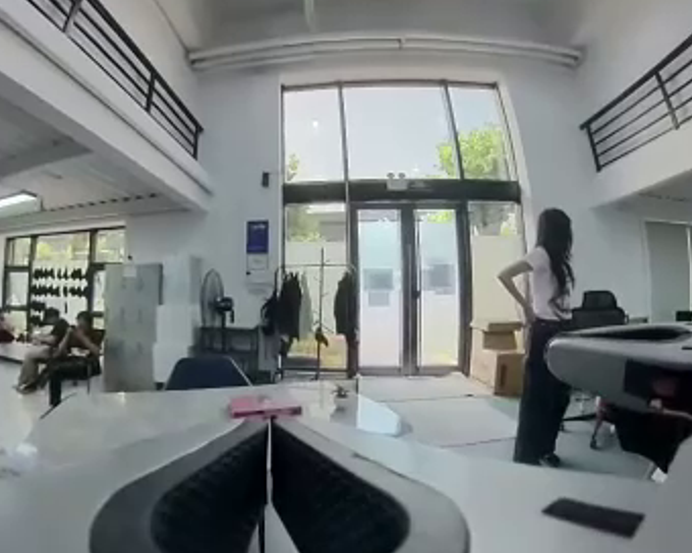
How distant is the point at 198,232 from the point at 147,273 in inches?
37.10

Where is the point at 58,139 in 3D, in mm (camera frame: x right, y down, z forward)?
(-2668, -1358, 1952)

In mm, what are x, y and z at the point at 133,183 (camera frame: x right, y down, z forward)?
(-2821, -1286, 3396)

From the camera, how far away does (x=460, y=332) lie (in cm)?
434.2

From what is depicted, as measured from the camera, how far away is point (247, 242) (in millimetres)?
4063

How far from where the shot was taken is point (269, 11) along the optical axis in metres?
4.064

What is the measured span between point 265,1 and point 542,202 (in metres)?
5.230

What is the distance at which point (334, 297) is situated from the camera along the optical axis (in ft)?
12.691

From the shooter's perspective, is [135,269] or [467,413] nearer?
[467,413]

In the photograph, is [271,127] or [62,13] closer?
[62,13]

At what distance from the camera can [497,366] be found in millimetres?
3479

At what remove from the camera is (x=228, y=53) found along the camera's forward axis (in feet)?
12.789

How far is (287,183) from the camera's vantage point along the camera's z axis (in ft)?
14.362

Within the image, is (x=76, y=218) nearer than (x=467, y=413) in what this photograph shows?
No

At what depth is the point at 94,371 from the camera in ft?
10.122

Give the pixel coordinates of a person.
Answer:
[548,332]

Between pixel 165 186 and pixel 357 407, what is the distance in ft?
9.804

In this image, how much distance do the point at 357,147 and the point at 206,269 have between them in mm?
2893
